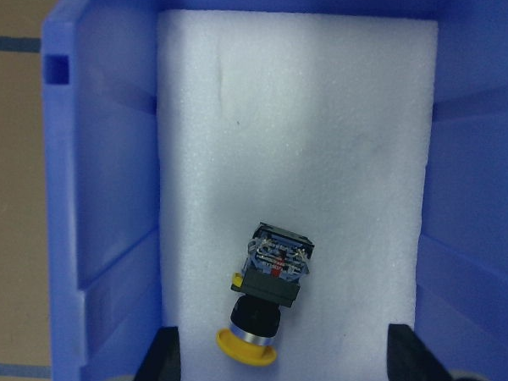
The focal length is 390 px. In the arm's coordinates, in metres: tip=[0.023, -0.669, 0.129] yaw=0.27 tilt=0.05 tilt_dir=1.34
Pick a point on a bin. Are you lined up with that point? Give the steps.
Bin: at (98, 51)
Spot straight below the gripper: (270, 290)
Offset right in the image ≈ -0.072 m
Offset up in the image ≈ 0.119 m
Image right, in the arm's axes = (cos(yaw), sin(yaw)) = (cos(0.27), sin(0.27)) = (0.964, 0.267)
Image up, in the arm's axes = (-sin(yaw), cos(yaw)) = (-0.267, 0.964)
Move = offset right × image right + offset up × image up = -0.072 × (0.964, 0.267) + 0.119 × (-0.267, 0.964) = (-0.101, 0.095) m
Goal = tip + move = (0.023, -0.669) + (-0.101, 0.095) = (-0.078, -0.574) m
Length of the move = √((-0.101)² + 0.095²) = 0.139 m
Lined up (within 0.02 m)? 0.139 ≥ 0.02, so no
